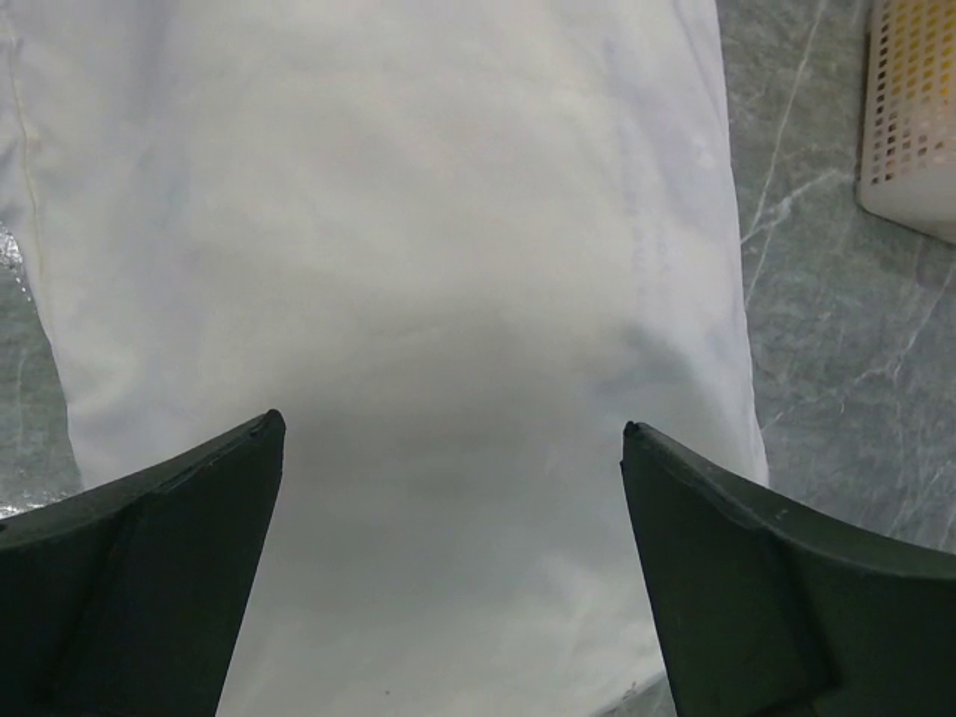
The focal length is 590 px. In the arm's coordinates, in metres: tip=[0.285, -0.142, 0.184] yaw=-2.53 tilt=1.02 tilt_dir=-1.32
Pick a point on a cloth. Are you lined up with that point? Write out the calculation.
Cloth: pixel (390, 269)
Where the gripper would land, going straight down: (344, 414)
Gap right in the image ≈ 0.014 m
Gap up in the image ≈ 0.056 m
Image right, in the arm's axes = (cos(yaw), sin(yaw)) = (cos(-2.53), sin(-2.53)) = (-0.819, -0.574)
Image up, in the arm's axes = (-sin(yaw), cos(yaw)) = (0.574, -0.819)
Move = gap right * image right + gap up * image up = 0.014 * (-0.819, -0.574) + 0.056 * (0.574, -0.819) = (0.021, -0.054) m
Target = tip + move = (0.285, -0.142) + (0.021, -0.054) = (0.306, -0.196) m
Length of the move = sqrt(0.021^2 + (-0.054)^2) = 0.058 m
Lined up (within 0.02 m)? 0.058 >= 0.02, so no
